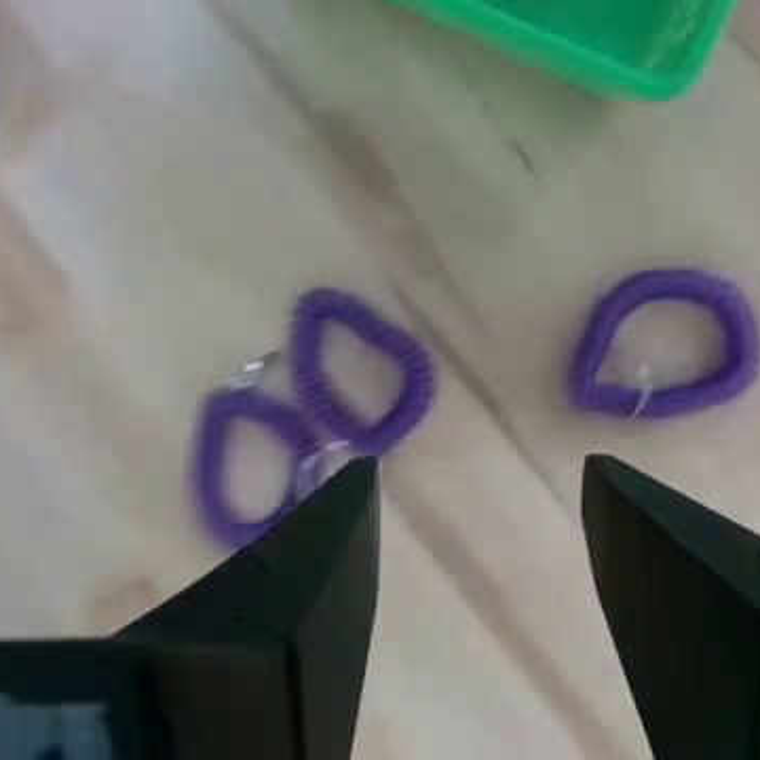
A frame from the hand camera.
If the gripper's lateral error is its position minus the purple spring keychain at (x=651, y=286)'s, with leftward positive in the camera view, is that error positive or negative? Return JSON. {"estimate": "positive"}
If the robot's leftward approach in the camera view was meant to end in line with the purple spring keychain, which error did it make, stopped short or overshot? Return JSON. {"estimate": "overshot"}
